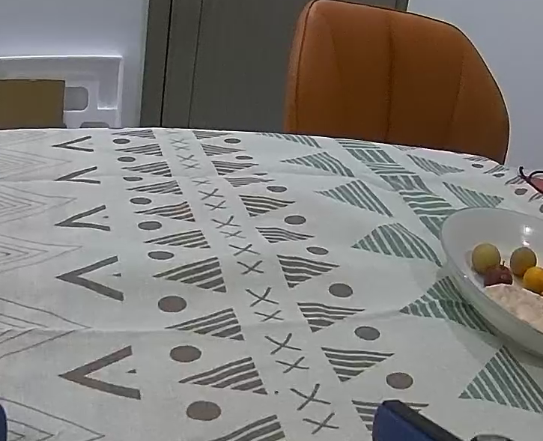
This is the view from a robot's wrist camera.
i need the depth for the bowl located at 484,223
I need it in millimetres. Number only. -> 497
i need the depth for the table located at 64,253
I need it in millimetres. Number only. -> 386
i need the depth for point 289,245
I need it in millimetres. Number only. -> 443
